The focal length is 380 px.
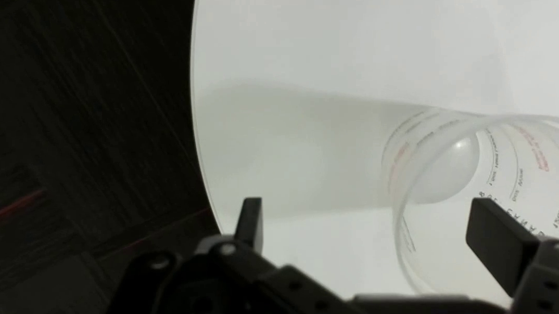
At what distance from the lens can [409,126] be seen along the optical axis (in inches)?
10.00

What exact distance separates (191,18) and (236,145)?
69.5 cm

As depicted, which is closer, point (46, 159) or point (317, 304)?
point (317, 304)

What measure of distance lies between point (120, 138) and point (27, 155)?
0.816 feet

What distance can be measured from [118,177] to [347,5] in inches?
34.62

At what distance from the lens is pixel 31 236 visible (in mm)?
1045

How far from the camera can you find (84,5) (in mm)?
879

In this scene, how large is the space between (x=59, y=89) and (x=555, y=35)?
3.245ft

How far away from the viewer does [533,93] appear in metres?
0.244

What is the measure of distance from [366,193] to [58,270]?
1.079 metres

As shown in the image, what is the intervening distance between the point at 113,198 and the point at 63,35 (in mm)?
403

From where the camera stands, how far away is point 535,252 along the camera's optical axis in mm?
116

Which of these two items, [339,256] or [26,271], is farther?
[26,271]

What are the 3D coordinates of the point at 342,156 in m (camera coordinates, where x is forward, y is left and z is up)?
(0.264, -0.044, 0.000)

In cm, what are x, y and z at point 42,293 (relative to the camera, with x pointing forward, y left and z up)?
(108.9, 66.6, -38.8)

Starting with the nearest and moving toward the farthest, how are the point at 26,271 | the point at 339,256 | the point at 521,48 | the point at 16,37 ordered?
the point at 521,48
the point at 339,256
the point at 16,37
the point at 26,271

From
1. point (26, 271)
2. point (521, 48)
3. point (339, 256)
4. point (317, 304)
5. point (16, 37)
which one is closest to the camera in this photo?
point (317, 304)

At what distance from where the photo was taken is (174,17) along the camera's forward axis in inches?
34.39

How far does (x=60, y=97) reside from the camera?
3.081 ft

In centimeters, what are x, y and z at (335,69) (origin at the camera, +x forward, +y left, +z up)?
(25.0, -3.7, 5.7)

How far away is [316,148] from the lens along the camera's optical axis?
0.264m

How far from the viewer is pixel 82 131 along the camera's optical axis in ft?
3.142
